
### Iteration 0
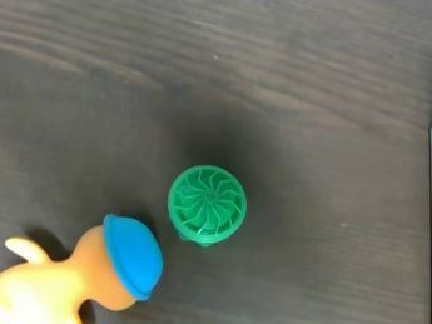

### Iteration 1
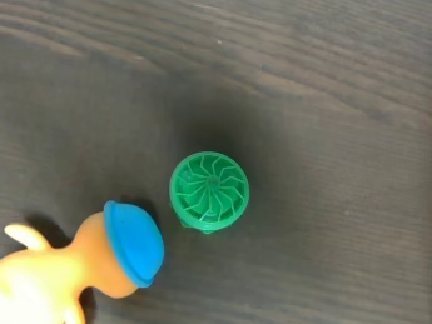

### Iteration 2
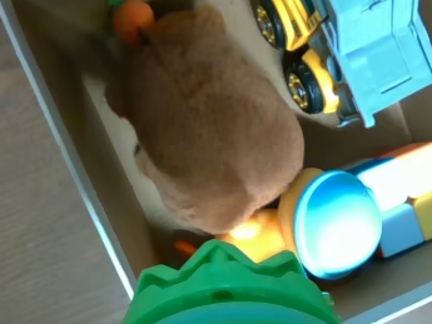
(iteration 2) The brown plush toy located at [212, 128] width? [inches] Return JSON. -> {"value_in": 2.8}
